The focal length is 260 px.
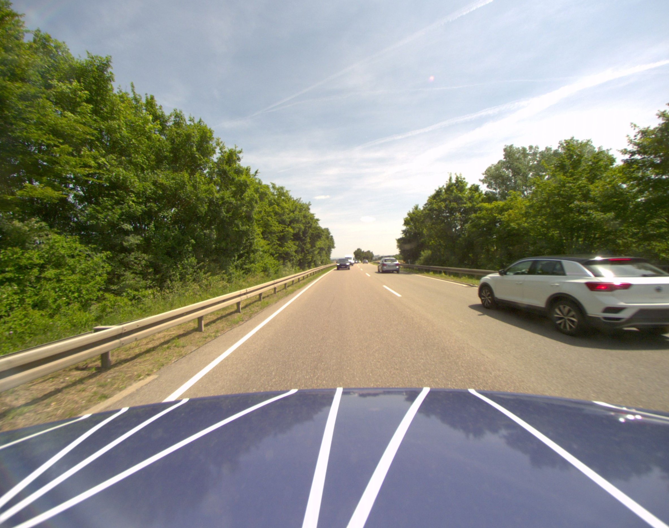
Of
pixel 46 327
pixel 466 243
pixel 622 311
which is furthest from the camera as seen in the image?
pixel 466 243

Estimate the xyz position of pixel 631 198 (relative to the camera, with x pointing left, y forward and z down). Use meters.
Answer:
(-11.37, 9.52, -2.51)

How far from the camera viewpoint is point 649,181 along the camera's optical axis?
371 inches

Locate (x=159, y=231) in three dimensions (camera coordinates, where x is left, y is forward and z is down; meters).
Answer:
(6.55, 9.74, -1.23)

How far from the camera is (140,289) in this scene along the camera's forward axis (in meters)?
8.59

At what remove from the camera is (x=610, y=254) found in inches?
467

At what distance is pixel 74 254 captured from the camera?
22.3ft

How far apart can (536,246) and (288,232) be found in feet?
60.5

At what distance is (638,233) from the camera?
11.4 metres

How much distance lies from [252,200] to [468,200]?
2253 centimetres

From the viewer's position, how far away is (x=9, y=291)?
5595 millimetres

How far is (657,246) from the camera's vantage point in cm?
976

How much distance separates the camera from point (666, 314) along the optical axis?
3.25 metres

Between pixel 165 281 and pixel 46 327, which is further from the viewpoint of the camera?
pixel 165 281

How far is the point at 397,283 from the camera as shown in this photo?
16.1 metres

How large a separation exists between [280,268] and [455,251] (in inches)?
639

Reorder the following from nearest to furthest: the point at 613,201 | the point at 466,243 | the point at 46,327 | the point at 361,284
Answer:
the point at 46,327, the point at 613,201, the point at 361,284, the point at 466,243

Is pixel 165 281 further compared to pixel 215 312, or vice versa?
pixel 165 281

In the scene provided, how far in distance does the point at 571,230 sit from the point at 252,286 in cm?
1694

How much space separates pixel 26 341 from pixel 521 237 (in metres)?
24.1

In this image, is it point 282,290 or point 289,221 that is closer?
point 282,290

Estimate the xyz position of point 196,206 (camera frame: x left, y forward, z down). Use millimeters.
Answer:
(4958, 9313, -2075)

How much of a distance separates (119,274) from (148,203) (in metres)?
2.82
